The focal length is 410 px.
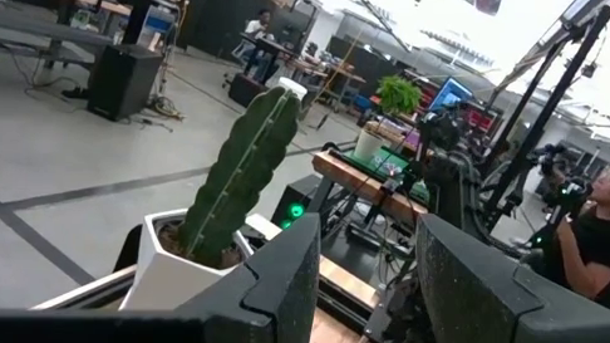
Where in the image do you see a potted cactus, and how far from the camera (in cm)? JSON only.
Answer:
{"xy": [230, 189], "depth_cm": 47.6}

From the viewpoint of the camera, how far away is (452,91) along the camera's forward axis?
290.1 centimetres

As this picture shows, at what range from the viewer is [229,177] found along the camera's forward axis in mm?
475

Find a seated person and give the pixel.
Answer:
(604,234)

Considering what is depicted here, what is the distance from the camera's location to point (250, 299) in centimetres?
6.3

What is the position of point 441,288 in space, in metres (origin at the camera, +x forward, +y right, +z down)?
(0.085, 0.029, 0.025)

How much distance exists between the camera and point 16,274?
1.730 metres

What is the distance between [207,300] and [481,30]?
5.393 m

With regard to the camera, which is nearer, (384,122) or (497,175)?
(497,175)

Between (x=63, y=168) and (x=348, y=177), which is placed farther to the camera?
(x=63, y=168)

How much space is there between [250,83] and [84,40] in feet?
8.253

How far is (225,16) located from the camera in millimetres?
5773

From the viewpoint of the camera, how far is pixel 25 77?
366.8 centimetres

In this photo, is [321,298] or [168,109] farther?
[168,109]

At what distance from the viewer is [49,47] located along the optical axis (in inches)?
142.81

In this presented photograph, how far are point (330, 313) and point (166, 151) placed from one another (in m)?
3.016

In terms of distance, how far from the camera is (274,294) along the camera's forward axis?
0.064 m

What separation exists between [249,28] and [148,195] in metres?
3.624

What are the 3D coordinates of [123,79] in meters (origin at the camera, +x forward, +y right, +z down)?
(3.415, -1.478, -0.752)
